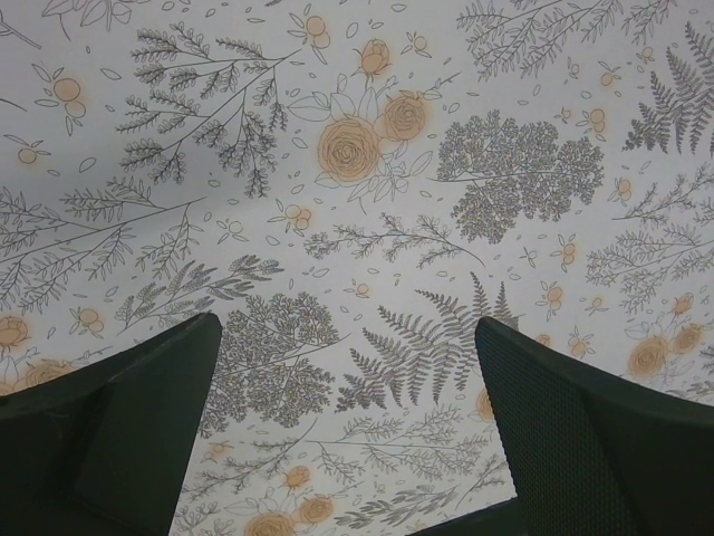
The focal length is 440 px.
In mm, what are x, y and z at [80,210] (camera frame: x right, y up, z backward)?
(-154, 35, -250)

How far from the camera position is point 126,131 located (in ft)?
0.80

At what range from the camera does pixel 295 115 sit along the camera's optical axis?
0.852 ft

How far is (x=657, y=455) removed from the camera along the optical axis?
0.200 ft

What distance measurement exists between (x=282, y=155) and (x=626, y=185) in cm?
25.6

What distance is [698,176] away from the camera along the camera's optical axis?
0.34m

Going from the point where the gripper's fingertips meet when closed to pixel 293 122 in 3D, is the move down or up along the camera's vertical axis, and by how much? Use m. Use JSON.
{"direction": "up", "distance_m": 0.107}

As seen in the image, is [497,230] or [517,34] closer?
[517,34]

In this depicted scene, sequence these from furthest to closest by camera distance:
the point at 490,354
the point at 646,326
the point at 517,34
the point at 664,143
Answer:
the point at 646,326 > the point at 664,143 > the point at 517,34 > the point at 490,354

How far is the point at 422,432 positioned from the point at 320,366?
10.9 centimetres

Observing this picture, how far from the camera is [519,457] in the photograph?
0.11 metres

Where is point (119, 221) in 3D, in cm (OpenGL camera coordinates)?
(-13.5, 3.0, -25.7)

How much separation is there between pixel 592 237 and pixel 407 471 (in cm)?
24.0

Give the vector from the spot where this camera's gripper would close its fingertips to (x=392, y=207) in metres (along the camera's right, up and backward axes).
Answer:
(0.030, 0.061, -0.141)

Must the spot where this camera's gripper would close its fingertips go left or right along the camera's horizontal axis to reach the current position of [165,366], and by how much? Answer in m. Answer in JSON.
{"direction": "left", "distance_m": 0.044}

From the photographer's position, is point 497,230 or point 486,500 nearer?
point 497,230

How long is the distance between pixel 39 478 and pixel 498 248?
0.985 ft

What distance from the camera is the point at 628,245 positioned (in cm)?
34.3

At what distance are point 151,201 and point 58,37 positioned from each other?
0.09 m

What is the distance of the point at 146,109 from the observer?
24.2 centimetres

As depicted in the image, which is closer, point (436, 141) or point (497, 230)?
point (436, 141)

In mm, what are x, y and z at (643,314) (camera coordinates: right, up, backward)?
(251, -36, -368)

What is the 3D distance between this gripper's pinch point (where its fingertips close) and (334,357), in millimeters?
172

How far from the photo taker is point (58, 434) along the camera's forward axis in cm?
6.9

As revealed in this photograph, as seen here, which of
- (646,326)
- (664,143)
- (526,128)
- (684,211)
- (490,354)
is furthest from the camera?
(646,326)

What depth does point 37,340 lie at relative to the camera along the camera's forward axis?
267mm

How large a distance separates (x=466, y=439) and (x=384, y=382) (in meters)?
0.10
